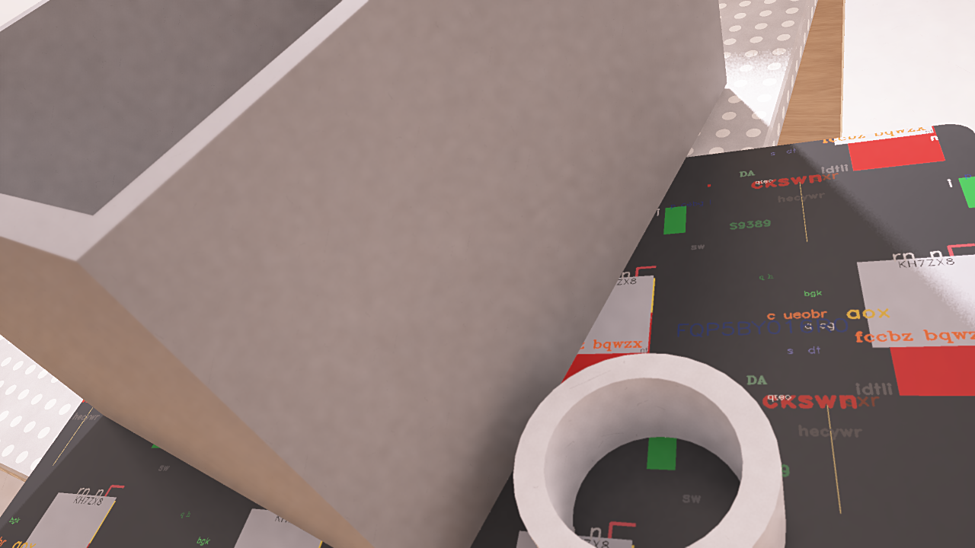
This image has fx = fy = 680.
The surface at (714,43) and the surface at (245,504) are 41.2 cm apart.
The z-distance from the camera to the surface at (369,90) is 21.8 cm.
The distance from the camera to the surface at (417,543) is 28.0 cm.
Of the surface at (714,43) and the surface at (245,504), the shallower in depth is the surface at (245,504).
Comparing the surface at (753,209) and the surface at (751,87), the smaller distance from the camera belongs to the surface at (753,209).
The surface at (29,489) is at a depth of 44.1 cm.
